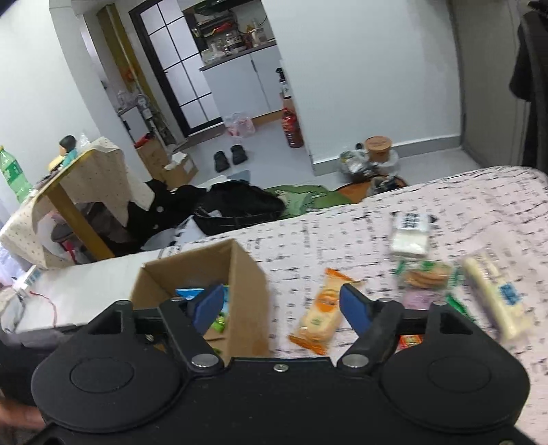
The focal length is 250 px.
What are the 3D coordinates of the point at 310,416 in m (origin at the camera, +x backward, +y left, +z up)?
(-0.039, -0.006, -0.037)

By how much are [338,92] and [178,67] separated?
7.558ft

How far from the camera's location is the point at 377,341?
6.5cm

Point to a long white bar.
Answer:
(497,294)

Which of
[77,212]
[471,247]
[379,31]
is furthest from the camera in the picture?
[379,31]

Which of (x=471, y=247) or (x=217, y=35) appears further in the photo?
(x=217, y=35)

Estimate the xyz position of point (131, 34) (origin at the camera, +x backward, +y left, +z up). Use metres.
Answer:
(-2.023, 1.813, 2.321)

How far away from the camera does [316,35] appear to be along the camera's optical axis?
0.940m

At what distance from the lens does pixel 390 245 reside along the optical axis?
0.336 m

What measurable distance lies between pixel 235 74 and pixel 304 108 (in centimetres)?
131.2

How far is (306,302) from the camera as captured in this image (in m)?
0.322

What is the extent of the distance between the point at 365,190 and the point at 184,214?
37.88 inches

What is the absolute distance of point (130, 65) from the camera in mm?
2241

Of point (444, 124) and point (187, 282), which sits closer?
point (187, 282)

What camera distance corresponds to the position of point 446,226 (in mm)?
316

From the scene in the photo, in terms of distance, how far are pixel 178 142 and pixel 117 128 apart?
1623 millimetres

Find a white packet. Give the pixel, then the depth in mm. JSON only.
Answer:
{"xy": [411, 233], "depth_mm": 306}

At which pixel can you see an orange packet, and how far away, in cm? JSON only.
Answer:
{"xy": [322, 312], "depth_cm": 27.8}

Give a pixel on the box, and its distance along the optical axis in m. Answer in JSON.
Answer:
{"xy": [247, 291], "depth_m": 0.266}

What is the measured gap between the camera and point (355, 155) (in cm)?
117.8

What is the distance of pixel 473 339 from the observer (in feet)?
0.177

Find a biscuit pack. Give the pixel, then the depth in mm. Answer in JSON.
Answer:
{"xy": [426, 276], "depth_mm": 244}
